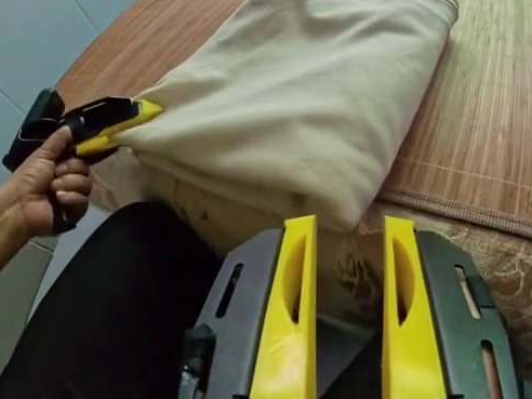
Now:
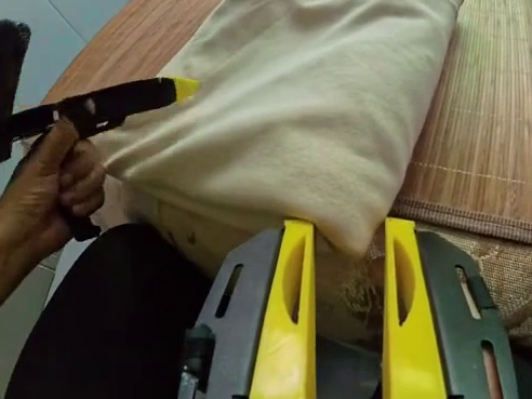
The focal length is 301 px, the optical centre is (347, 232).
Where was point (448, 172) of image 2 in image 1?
[429, 167]
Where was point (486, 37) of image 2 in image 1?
[475, 52]
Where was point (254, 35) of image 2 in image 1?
[269, 39]
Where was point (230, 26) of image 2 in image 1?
[246, 28]
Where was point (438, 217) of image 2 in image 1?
[418, 204]
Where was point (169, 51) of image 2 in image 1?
[186, 47]
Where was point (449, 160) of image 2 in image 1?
[431, 157]
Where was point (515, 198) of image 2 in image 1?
[484, 191]
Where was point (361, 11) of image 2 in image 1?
[364, 26]
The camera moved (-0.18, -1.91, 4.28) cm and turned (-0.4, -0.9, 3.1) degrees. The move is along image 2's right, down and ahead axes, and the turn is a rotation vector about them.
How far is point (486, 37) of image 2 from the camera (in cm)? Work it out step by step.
In image 1: (475, 52)
Lens distortion: too large to triangulate
Depth by eye ≈ 28.5 cm
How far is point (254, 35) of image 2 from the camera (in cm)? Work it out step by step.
In image 1: (269, 39)
Lens distortion: too large to triangulate
Depth by eye ≈ 30.0 cm
